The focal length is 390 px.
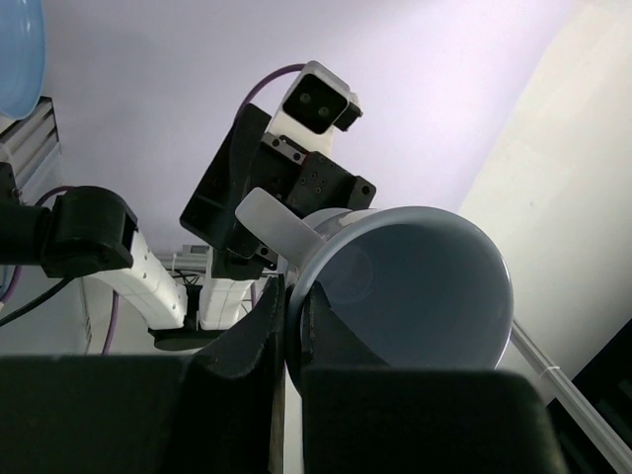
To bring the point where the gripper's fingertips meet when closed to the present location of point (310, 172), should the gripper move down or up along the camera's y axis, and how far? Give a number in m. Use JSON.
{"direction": "up", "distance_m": 0.070}

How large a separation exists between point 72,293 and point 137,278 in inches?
16.16

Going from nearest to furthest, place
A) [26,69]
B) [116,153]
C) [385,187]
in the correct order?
[26,69]
[116,153]
[385,187]

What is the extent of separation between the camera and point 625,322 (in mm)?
1596

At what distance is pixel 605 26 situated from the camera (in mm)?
763

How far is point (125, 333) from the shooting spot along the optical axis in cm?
96.4

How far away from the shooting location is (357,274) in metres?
0.187

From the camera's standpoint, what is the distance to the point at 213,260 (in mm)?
434

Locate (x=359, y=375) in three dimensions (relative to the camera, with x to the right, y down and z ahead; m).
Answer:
(0.004, 0.012, 0.033)

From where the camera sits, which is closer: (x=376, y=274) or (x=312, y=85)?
(x=376, y=274)

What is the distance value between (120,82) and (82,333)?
55.9cm

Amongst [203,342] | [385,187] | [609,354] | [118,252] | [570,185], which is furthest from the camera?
[609,354]

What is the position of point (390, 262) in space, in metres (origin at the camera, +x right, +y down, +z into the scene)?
(0.035, 0.010, 0.177)

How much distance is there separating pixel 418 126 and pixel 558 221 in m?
0.621

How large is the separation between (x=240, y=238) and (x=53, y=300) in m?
0.536

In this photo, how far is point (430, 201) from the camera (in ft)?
2.932

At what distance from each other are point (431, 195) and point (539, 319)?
0.881 metres

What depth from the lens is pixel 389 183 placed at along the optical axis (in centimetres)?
83.1

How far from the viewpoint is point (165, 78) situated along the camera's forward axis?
1.978 ft

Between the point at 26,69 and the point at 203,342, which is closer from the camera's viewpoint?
the point at 26,69

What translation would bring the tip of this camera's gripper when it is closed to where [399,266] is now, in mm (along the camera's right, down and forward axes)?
(44, -6, 26)

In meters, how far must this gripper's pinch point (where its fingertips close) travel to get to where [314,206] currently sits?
0.162

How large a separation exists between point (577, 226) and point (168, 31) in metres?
1.174

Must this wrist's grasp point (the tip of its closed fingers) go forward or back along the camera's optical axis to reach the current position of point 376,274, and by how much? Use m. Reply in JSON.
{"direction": "forward", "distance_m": 0.036}

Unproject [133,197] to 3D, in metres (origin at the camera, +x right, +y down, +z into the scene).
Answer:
(-0.335, -0.077, 0.714)

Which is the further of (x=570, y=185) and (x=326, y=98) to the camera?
(x=570, y=185)

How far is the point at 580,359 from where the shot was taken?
1738 mm
